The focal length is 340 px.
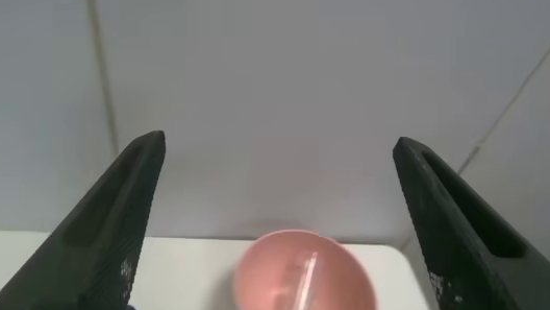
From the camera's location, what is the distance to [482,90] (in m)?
0.349

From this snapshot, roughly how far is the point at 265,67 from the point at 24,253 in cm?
36.0

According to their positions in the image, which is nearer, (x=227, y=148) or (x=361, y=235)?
(x=227, y=148)

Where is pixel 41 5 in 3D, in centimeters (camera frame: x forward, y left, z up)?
(24.2, 17.6, 11.2)

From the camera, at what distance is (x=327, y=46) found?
29.5 centimetres

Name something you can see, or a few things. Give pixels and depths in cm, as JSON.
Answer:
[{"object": "bowl", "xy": [304, 288], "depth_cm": 38.8}]

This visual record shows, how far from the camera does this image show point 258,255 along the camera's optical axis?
0.376 meters

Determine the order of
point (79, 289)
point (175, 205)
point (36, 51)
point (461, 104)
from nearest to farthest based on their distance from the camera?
1. point (79, 289)
2. point (36, 51)
3. point (461, 104)
4. point (175, 205)

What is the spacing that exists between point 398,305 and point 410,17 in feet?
1.088

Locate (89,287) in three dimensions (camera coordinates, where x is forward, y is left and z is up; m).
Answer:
(0.069, 0.040, -0.028)

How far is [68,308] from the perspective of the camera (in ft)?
0.211

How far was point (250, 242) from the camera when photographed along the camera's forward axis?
1.488 feet

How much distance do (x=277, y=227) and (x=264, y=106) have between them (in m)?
0.190

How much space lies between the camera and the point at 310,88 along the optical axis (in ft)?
1.051

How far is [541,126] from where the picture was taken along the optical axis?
394mm

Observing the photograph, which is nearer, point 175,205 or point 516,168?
point 175,205

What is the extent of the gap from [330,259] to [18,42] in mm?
367

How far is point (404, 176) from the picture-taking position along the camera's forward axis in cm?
12.0
